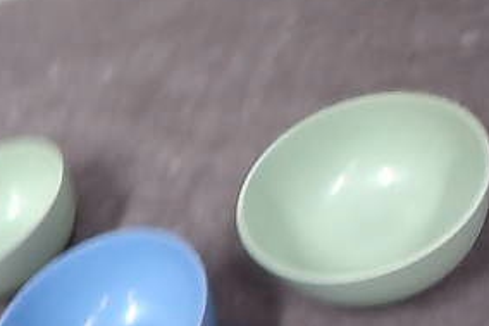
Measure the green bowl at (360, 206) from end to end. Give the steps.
Physical size ≈ 13.7 cm
Edge pixels: (238, 198), (488, 198)
Size in the image = 488 - 238 = 250 px
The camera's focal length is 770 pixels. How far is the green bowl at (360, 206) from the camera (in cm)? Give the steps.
Distance = focal length * physical size / size in the image = 770 * 13.7 / 250 = 42.2 cm
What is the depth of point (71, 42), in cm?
80.1
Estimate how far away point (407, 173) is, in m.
0.46
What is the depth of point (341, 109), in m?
0.46
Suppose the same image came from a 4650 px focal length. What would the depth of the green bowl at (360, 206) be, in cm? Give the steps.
Distance = focal length * physical size / size in the image = 4650 * 13.7 / 250 = 254.8 cm
